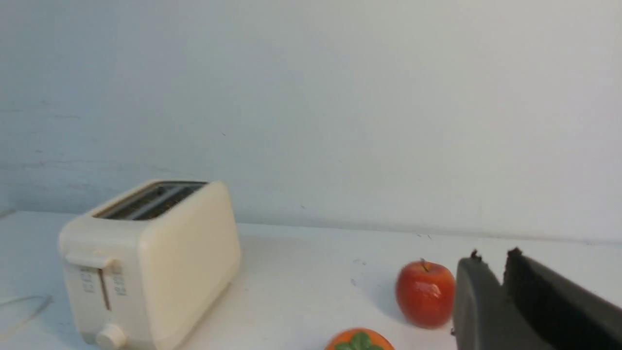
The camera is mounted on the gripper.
Query: How far from the camera would you say the surface at (387,113) is, in mm?
Result: 804 millimeters
Query: What is the distance between the camera and the surface at (46,181), in mm?
Result: 1042 millimeters
Query: So how far away from us is the surface at (502,146) in this picture, in mm?
Result: 778 millimeters
Query: How far back from the lens is the surface at (488,137), in mm?
Result: 778 millimeters
Query: i need the depth for the surface at (541,70)
Use mm.
Result: 723 millimeters
Query: How far does the camera sit from the surface at (360,64), in mm?
Result: 782 millimeters
Query: How much distance separates the camera from the surface at (299,121), in mm?
Result: 848 millimeters
